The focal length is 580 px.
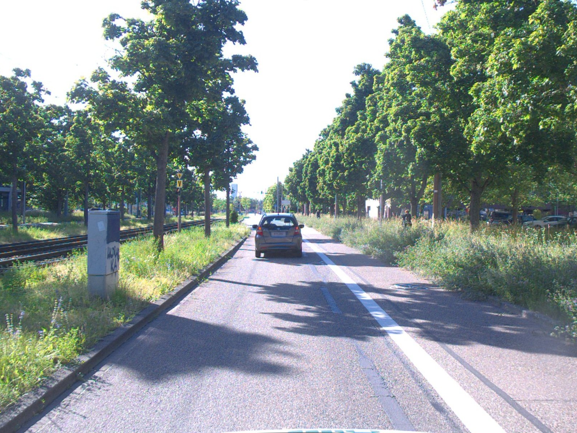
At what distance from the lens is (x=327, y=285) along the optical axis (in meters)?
12.7

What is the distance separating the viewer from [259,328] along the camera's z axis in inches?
312

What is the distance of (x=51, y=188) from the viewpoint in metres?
70.0

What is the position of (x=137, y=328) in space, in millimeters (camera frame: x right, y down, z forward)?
(-1924, 1361, 7465)

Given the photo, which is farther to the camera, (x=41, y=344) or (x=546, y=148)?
(x=546, y=148)

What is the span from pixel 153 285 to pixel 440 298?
5.34 m

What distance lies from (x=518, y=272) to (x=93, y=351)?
259 inches

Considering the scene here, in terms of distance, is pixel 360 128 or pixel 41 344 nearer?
pixel 41 344

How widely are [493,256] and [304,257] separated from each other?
9969 millimetres

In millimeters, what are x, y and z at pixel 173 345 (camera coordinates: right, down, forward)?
(-1341, 1433, 6848)

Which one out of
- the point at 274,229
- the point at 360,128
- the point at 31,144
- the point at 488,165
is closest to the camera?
the point at 274,229

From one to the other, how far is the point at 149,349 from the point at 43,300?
2887 mm

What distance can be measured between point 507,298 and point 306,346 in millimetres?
4426

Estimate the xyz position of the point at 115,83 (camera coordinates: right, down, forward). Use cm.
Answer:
(-475, -346, 1607)

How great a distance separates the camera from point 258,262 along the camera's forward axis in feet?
61.8

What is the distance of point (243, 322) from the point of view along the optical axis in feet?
27.7

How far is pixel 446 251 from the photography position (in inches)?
561

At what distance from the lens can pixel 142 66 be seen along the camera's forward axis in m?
14.4

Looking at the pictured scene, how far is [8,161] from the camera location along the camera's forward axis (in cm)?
3132

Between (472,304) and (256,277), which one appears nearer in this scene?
(472,304)

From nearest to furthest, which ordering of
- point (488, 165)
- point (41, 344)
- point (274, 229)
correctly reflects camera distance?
point (41, 344) → point (274, 229) → point (488, 165)

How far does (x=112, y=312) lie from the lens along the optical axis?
326 inches

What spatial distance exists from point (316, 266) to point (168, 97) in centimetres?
637
